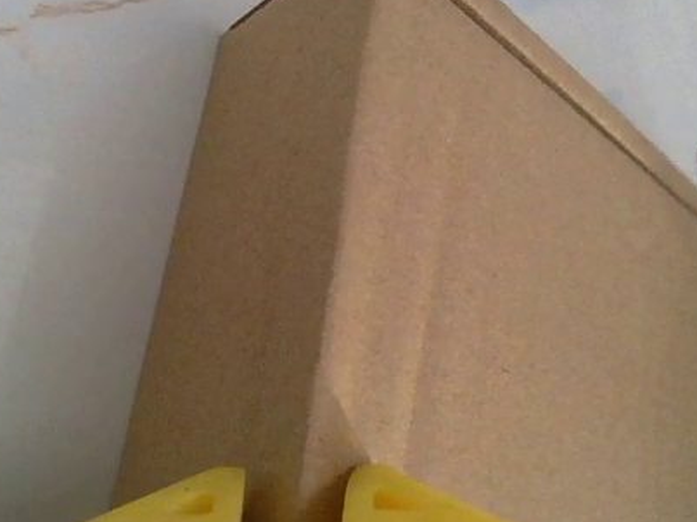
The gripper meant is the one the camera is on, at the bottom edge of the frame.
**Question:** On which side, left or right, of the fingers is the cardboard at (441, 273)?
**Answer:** Hmm, right.

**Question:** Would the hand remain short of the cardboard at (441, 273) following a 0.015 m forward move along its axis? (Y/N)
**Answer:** Y

